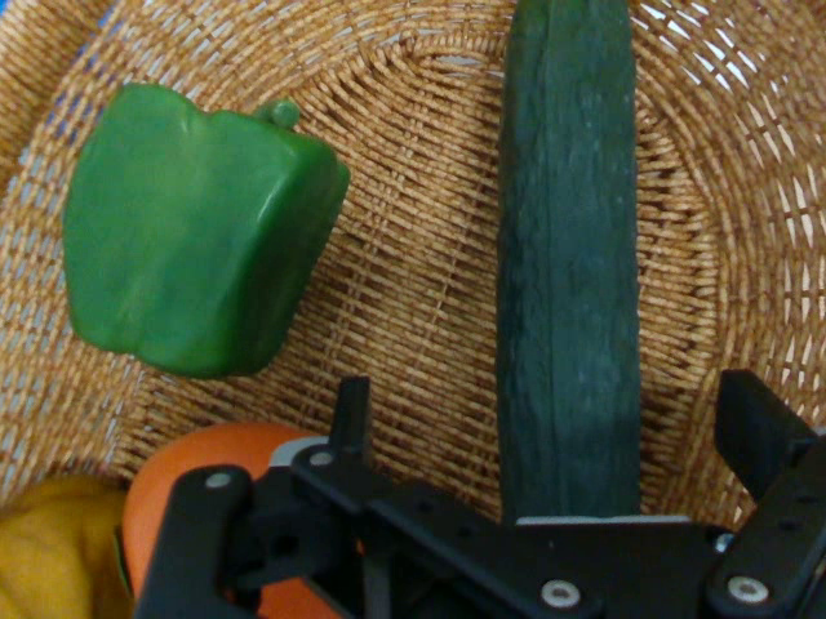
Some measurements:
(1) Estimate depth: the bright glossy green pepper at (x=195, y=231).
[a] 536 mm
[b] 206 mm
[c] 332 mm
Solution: [b]
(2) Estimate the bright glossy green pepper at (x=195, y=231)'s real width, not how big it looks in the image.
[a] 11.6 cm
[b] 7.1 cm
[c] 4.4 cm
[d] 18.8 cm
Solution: [b]
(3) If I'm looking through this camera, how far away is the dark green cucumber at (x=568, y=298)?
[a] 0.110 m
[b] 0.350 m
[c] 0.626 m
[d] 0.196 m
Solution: [d]
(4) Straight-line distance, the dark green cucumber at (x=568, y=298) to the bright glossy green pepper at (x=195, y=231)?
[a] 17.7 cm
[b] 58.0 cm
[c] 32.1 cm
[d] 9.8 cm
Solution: [d]
